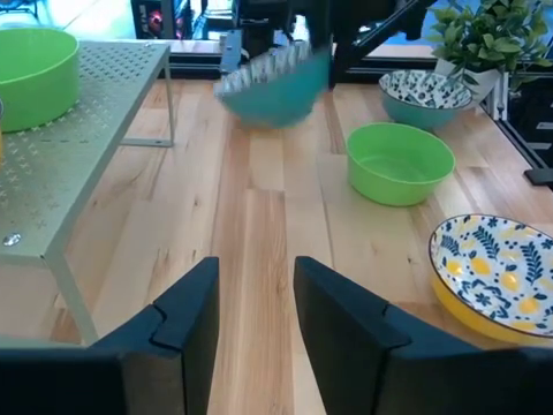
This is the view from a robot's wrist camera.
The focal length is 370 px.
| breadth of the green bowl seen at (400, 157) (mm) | 114 |
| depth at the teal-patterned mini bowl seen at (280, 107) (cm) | 34.5 |
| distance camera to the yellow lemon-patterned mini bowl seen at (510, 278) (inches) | 13.2 |
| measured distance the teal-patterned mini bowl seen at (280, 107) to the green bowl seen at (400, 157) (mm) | 213 |
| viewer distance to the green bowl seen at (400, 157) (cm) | 47.0 |
